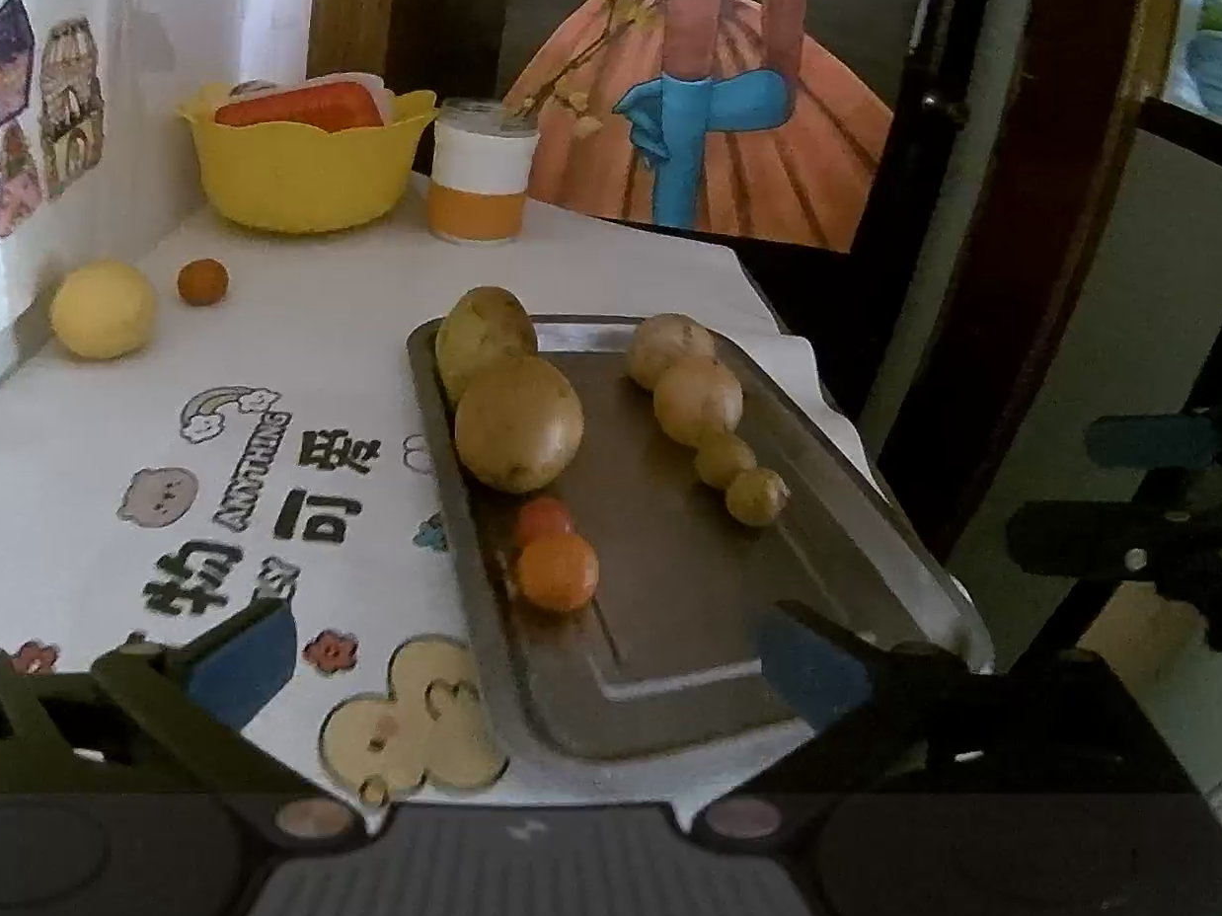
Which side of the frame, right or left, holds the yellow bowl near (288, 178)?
Left
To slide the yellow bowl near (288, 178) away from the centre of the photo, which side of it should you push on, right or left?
Right
